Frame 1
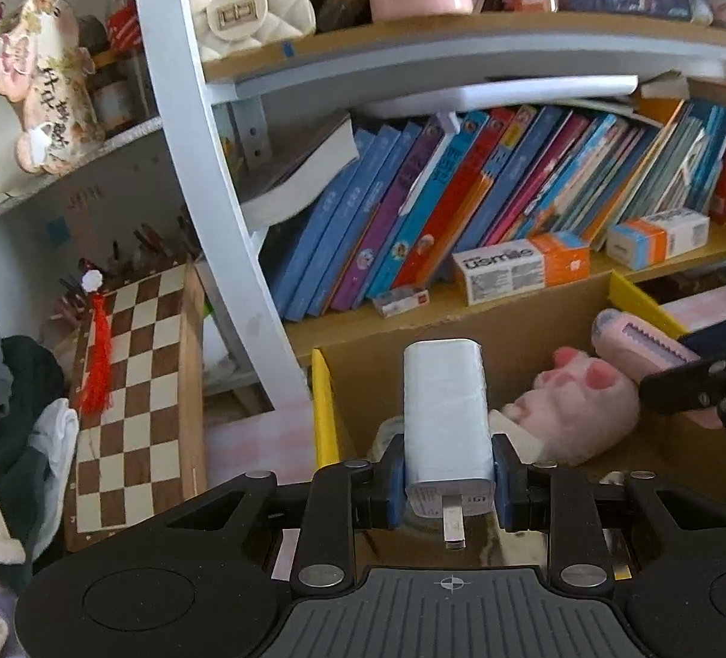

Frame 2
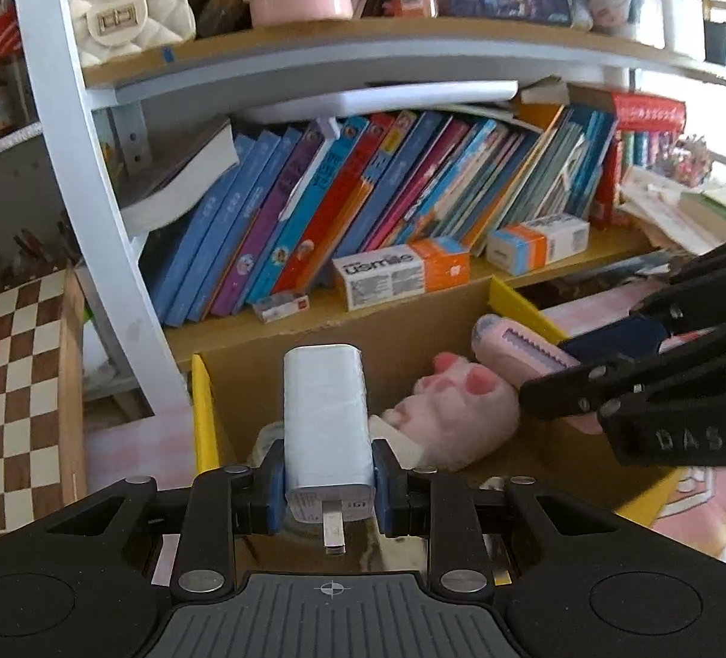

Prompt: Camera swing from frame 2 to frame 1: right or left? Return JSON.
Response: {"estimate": "left"}

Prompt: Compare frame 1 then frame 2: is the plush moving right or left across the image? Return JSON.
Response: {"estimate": "left"}

